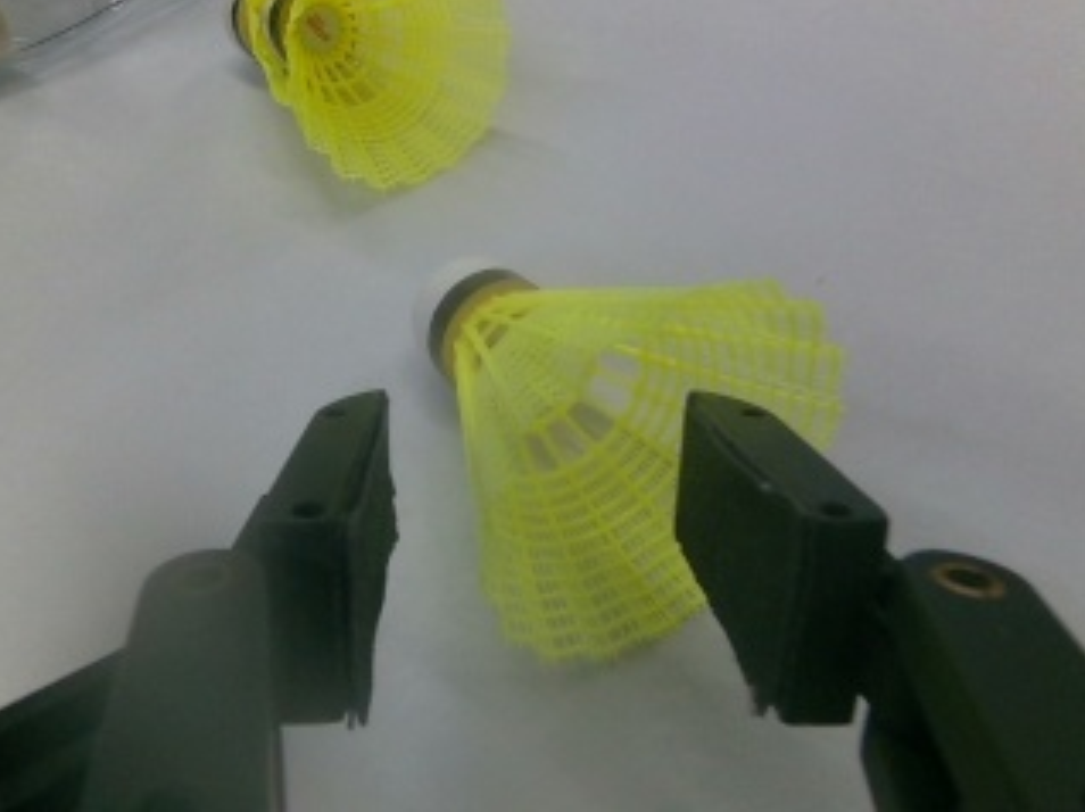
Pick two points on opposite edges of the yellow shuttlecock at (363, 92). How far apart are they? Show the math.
Actual span ≈ 6.5 cm
Edge pixels: (271, 92), (503, 92)
Span in the image = 503 - 271 = 232 px
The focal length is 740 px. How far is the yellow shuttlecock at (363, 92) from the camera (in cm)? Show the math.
Depth = focal length × actual span / span in the image = 740 × 6.5 / 232 = 20.7 cm
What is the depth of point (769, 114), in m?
0.210
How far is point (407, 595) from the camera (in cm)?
13.7
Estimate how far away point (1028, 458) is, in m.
0.137
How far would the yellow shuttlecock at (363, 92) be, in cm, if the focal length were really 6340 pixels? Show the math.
Depth = focal length × actual span / span in the image = 6340 × 6.5 / 232 = 177.6 cm
